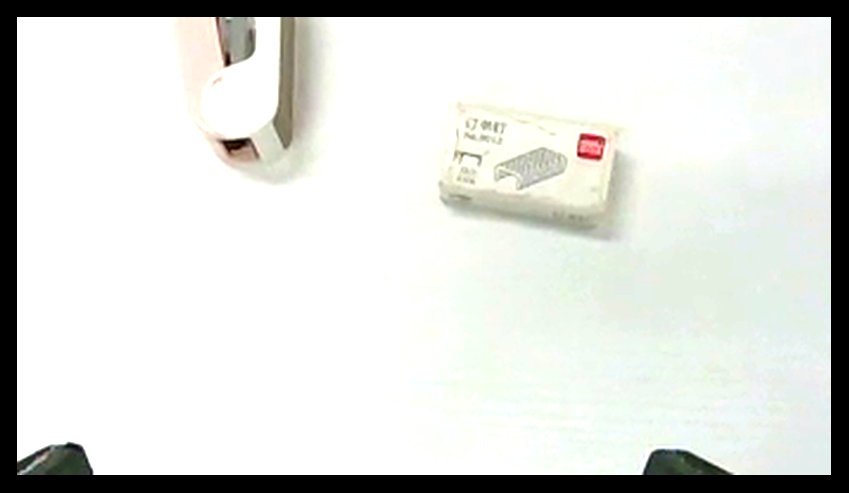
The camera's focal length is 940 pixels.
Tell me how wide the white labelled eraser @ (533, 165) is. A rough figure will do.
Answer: About 0.03 m
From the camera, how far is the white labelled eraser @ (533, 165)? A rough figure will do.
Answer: About 0.30 m
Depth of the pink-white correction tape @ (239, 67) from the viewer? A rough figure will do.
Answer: About 0.30 m
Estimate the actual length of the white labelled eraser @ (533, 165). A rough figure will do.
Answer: About 0.05 m
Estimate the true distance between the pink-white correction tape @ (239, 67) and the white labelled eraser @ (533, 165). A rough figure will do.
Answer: About 0.10 m
